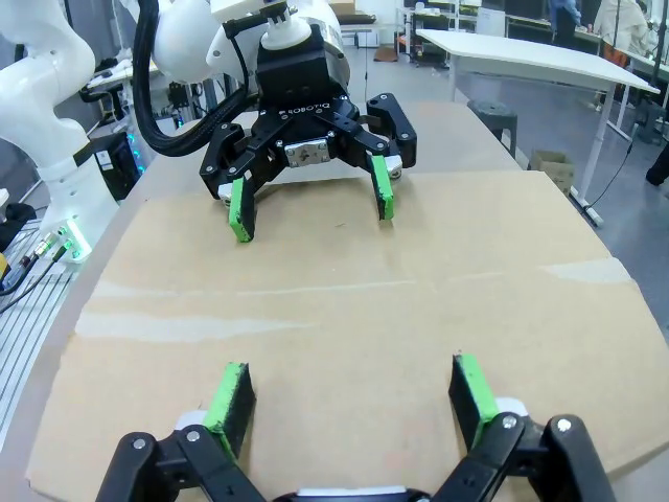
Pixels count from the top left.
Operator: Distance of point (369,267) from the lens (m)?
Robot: 0.193
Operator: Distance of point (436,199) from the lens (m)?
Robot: 0.234
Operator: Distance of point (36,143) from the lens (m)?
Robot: 0.449
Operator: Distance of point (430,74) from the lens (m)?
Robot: 3.890
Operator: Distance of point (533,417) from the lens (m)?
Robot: 0.125
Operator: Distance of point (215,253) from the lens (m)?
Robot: 0.209
